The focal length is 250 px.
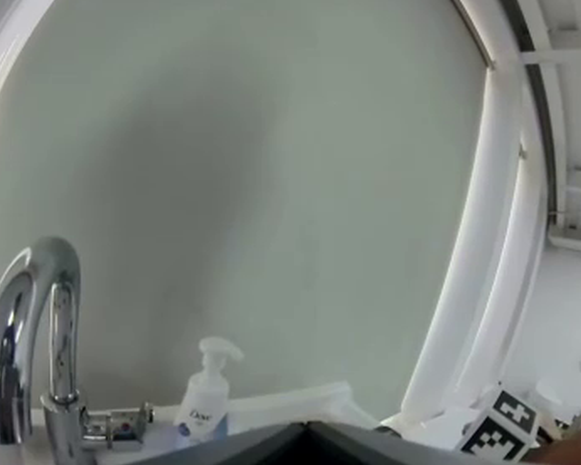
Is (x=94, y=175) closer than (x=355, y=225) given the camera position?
Yes

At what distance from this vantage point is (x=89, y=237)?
33.1cm

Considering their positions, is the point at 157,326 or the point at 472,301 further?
the point at 472,301

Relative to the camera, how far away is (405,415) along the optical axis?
957 mm

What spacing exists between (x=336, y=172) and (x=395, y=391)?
3.203 ft

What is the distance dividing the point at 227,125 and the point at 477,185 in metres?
1.23

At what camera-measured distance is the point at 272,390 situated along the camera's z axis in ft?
1.75

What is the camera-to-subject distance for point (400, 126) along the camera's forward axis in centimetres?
75.7

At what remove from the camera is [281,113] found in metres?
0.52

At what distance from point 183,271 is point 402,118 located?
0.76m

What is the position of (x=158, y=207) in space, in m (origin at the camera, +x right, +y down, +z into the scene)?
(-0.210, -0.048, 0.393)

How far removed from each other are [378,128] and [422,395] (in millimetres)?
1151

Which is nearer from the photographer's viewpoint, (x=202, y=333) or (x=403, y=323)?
(x=202, y=333)

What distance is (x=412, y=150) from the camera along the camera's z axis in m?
0.80

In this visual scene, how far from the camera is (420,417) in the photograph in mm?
911

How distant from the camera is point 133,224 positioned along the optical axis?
1.214 feet

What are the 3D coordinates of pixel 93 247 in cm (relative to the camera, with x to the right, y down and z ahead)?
(-29.7, 0.7, 33.4)

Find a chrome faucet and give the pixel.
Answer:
[7,363]

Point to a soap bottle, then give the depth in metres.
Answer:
(204, 395), 0.214 metres
